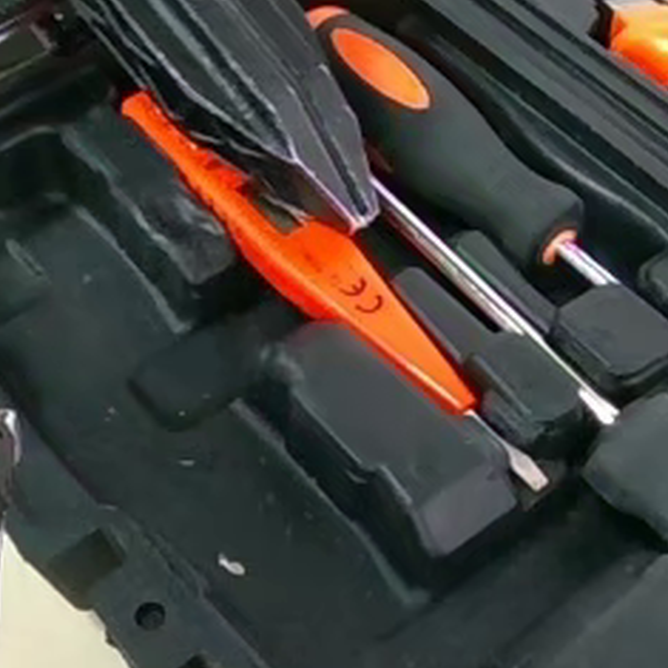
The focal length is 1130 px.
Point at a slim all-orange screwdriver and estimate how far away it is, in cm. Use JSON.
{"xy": [299, 251], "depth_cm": 22.1}
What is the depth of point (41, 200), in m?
0.244
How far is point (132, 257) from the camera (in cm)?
23.6
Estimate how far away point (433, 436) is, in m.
0.196
